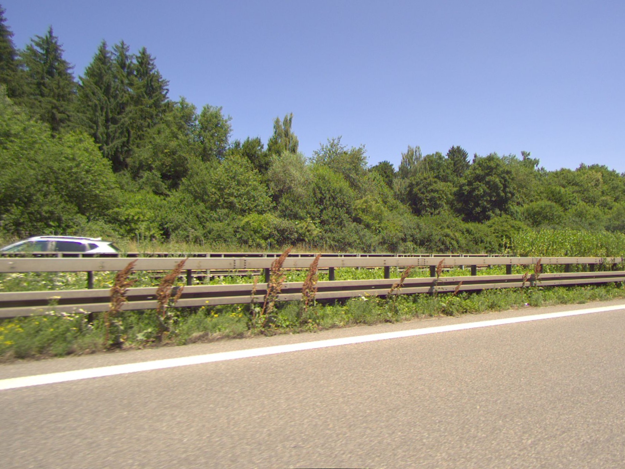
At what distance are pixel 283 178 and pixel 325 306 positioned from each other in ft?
114

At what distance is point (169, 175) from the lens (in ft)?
156

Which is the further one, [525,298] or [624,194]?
[624,194]

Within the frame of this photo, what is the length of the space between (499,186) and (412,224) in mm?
26682

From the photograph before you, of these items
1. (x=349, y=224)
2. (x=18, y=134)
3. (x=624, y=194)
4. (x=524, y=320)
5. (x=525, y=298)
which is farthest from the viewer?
(x=624, y=194)

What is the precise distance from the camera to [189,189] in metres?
39.2

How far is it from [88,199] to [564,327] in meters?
34.0

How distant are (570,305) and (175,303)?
28.1 ft

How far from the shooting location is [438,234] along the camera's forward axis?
44560 mm

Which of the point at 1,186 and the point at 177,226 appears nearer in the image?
the point at 1,186

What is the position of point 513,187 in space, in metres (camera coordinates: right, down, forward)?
(34.63, -7.72, 64.85)

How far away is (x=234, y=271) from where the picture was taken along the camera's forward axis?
9004 mm

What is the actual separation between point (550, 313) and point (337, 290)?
4562 mm

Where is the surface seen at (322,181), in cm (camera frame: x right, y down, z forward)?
(114, -541, 4091)

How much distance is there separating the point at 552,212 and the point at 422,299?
60.6 meters

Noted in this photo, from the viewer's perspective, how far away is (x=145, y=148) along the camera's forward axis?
43.3 m

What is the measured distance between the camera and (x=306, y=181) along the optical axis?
4215 centimetres

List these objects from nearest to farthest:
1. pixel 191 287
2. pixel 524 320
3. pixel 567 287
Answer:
pixel 191 287 < pixel 524 320 < pixel 567 287

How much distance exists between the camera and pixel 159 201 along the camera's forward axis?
118ft

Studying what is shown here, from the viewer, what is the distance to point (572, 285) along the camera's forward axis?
35.4 ft

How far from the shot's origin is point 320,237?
1479 inches

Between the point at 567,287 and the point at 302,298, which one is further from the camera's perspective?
the point at 567,287

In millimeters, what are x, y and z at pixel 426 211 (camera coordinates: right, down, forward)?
(17281, -3366, 57569)
